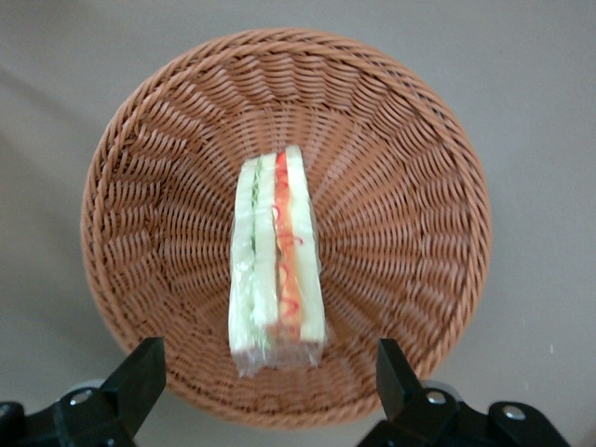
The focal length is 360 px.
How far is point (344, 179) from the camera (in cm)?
28.7
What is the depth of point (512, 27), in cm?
26.9
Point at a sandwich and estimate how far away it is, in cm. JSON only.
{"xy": [277, 262], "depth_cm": 20.9}
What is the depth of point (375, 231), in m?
0.293
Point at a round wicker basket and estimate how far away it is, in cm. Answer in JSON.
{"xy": [391, 186], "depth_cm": 28.7}
